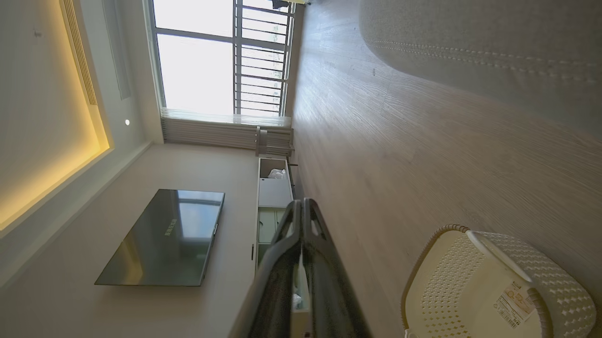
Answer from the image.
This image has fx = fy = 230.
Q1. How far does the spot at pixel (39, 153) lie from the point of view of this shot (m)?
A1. Its depth is about 1.899 meters.

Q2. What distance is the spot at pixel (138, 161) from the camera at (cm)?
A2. That's 291.1 centimeters.

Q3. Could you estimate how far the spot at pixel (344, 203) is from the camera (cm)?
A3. The depth is 130.2 centimeters.

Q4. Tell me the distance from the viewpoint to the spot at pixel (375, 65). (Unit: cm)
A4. Around 102.1 centimeters.

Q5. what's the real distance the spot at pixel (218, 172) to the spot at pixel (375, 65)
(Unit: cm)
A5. About 233.9 centimeters.

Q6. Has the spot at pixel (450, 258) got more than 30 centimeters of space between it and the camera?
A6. Yes

